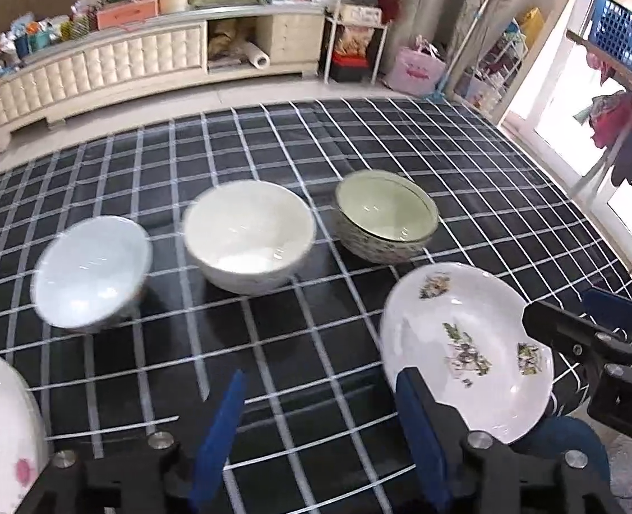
Is it the case that the spot at pixel [275, 453] is closer to the camera than the pale blue bowl at [92, 271]?
[1] No
[2] Yes
[2]
Check the photo: how much farther is the cream cabinet at [134, 58] than the black checked table at [313, 148]?
[1] 0.263 m
[2] 0.738 m
[3] 0.441 m
[4] 0.157 m
[2]
From the camera, how far is the white bowl at [249, 238]?
[1] 0.334 m
[2] 0.176 m
[1]
Is the floral plate at [467, 350] further back in the scene than the white rack at [358, 8]?
[1] Yes
[2] No
[2]
Need depth of the green patterned bowl at [386, 224] from the camera.
[1] 0.093 m
[2] 0.239 m
[3] 0.149 m
[4] 0.383 m
[4]
